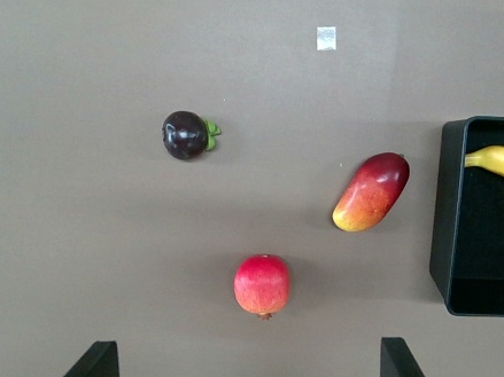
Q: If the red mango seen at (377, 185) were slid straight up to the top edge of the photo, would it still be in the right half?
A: yes
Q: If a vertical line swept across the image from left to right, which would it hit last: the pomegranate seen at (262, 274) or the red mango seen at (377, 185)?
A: the red mango
